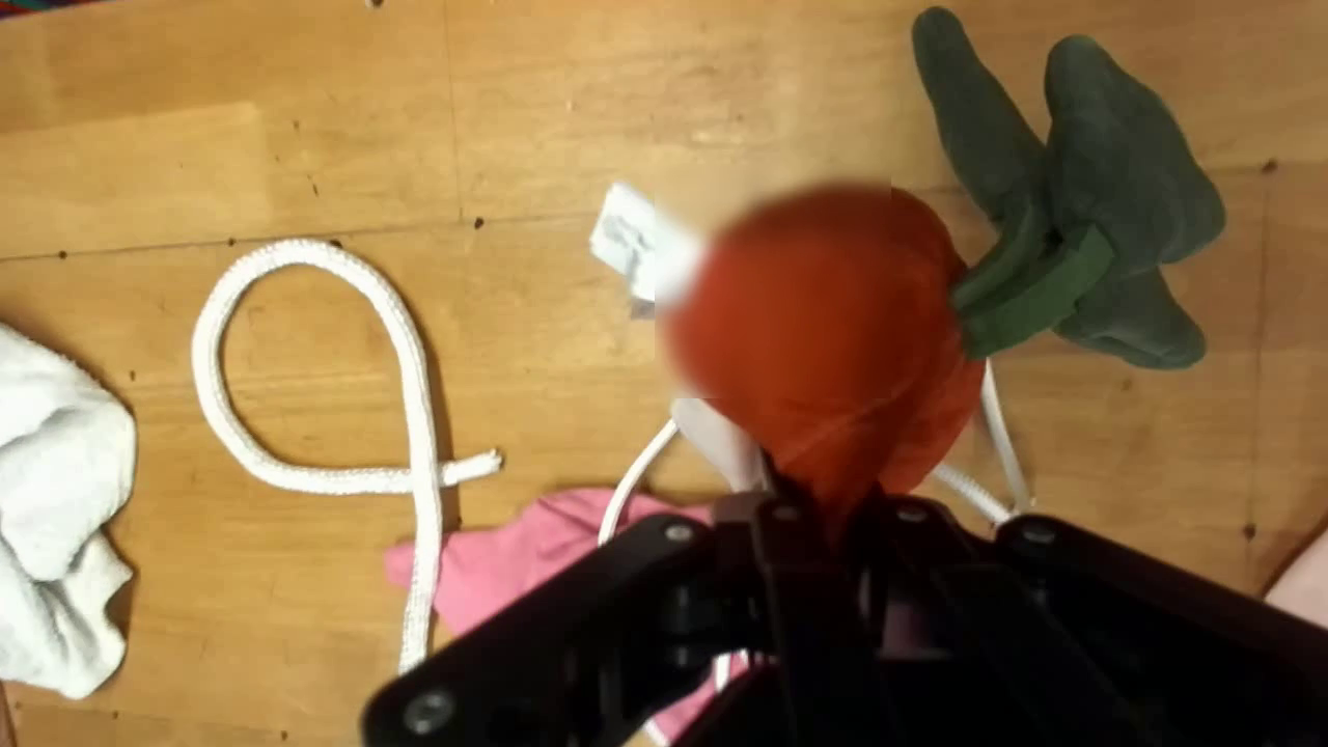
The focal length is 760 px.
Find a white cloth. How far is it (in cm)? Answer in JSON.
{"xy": [61, 499], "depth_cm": 48.5}
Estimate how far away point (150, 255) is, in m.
0.47
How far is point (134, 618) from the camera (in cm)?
50.6
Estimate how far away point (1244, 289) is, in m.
0.33
